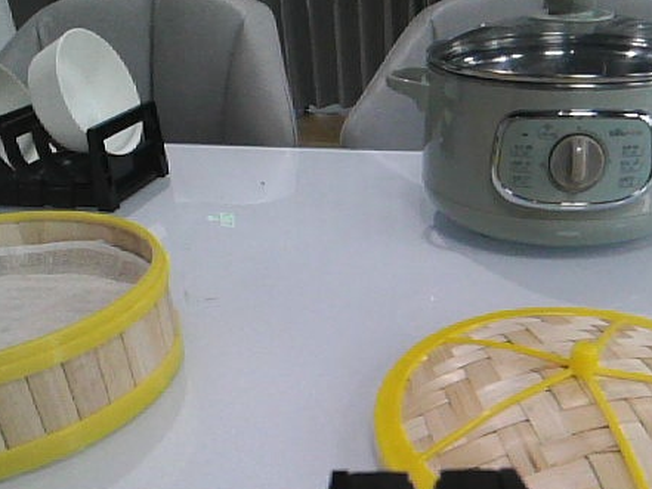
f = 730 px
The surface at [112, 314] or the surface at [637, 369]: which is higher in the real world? the surface at [112, 314]
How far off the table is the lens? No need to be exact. 25cm
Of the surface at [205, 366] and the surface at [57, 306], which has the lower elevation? the surface at [205, 366]
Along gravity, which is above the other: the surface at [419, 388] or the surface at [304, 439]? the surface at [419, 388]
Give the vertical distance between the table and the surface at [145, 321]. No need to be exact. 5cm
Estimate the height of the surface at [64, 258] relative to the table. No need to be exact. 4cm
